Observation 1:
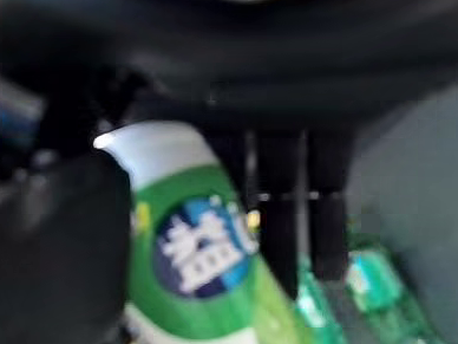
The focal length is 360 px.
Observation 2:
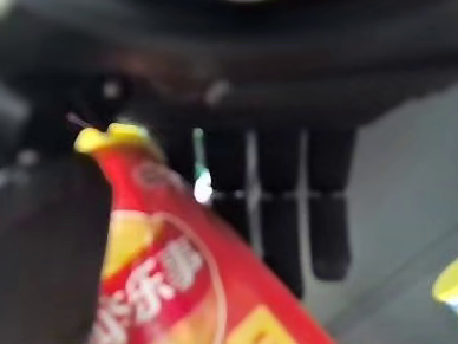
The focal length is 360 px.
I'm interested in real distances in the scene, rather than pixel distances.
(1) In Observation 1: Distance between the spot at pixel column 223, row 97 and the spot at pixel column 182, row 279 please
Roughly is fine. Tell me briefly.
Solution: roughly 4 cm
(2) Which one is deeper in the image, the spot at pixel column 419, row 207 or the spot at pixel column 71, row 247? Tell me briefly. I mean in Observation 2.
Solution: The spot at pixel column 419, row 207.
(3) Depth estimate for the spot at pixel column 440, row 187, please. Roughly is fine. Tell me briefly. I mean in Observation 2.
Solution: That's 47 cm.
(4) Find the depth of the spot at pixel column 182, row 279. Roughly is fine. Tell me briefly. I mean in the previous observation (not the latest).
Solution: 7 cm from the camera.
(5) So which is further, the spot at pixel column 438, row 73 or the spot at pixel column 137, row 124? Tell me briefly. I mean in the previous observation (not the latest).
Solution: The spot at pixel column 137, row 124 is deeper.
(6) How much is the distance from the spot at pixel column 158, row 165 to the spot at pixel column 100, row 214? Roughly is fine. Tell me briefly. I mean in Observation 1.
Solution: About 2 cm apart.
